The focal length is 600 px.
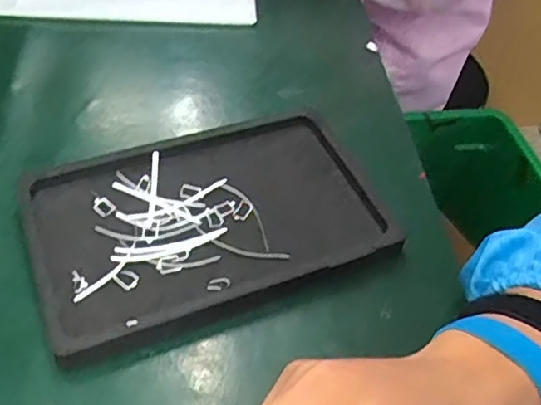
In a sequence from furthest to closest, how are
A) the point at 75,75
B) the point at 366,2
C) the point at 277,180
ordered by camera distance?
the point at 366,2 > the point at 75,75 > the point at 277,180

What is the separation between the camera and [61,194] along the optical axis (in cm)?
43.3

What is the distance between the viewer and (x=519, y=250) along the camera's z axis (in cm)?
33.2

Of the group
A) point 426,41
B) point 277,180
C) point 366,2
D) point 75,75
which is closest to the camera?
point 277,180

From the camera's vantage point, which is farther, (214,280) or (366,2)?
(366,2)

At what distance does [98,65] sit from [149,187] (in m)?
0.184

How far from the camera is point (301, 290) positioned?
406 millimetres

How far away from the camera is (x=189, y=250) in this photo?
1.354 feet

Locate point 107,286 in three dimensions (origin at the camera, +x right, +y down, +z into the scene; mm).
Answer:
(-106, 55, 391)

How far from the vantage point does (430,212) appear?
48.4cm

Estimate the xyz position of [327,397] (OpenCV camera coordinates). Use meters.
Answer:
(0.020, 0.068, 0.209)

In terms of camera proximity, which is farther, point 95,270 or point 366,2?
point 366,2

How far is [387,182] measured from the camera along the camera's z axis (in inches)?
19.67

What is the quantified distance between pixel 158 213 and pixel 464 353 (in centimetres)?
23.8

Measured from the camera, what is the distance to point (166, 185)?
44.9 centimetres

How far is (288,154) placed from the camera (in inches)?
18.80

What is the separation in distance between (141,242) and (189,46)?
23.9 cm

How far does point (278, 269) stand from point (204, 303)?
0.180 feet

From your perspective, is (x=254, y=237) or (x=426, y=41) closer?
(x=254, y=237)

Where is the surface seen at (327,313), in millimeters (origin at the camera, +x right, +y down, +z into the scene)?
(39, 77, 416)

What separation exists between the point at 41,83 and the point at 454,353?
0.446 m

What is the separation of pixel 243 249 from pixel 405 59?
1.662ft

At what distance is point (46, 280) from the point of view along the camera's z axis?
390mm
